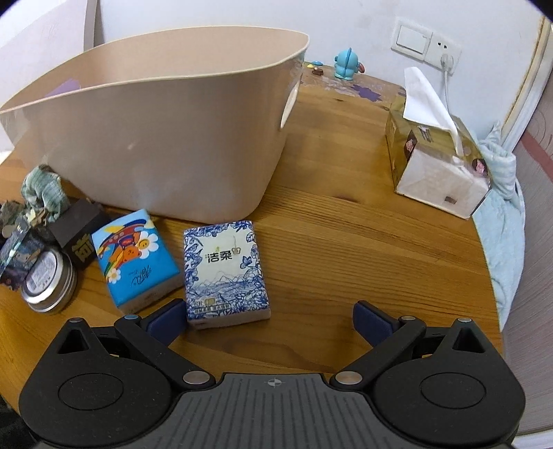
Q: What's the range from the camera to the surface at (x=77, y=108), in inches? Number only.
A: 3.9
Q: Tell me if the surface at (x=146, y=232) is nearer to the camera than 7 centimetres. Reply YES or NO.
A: NO.
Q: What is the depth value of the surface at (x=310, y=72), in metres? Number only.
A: 0.442
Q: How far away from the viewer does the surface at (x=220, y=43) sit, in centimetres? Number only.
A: 22.4
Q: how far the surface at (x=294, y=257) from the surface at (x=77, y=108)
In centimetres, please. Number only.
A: 17.3
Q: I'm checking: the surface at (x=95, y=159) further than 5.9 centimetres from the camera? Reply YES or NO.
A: YES.
